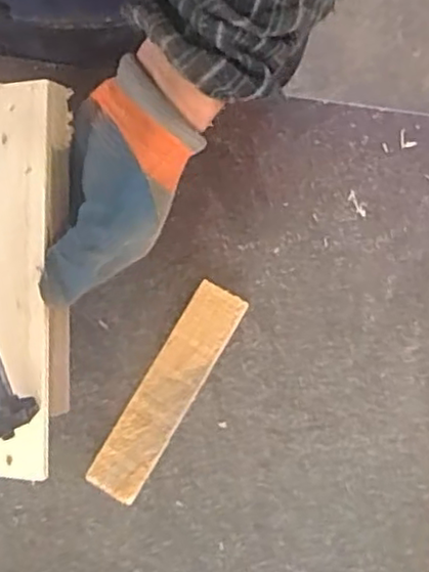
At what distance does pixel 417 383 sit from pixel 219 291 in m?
0.155

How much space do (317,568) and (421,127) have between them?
329mm

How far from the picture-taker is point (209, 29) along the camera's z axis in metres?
0.348

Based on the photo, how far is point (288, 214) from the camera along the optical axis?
50.1 cm

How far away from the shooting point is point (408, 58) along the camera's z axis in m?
1.288

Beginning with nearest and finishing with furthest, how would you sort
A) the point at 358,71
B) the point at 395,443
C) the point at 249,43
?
the point at 249,43, the point at 395,443, the point at 358,71

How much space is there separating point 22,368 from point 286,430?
0.190m

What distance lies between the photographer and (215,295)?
0.477 meters

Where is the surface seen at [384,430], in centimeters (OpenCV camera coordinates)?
(11.9, 9.9, 47.9)

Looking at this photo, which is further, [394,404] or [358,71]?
[358,71]

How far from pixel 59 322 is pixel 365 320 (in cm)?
21.9

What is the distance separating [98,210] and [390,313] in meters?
0.233

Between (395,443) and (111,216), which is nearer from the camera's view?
(111,216)

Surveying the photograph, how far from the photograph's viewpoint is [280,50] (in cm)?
37.5

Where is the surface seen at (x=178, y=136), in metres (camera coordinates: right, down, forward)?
(-0.020, -0.086, 0.379)

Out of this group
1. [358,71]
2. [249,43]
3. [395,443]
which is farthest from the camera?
[358,71]

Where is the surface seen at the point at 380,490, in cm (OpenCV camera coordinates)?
(11.5, 13.9, 47.5)

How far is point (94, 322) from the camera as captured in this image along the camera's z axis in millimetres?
494

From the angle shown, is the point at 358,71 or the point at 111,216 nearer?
the point at 111,216

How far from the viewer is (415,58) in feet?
4.213

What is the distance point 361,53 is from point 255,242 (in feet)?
3.064

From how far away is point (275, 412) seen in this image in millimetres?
482

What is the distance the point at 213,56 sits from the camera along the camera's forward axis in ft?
1.139
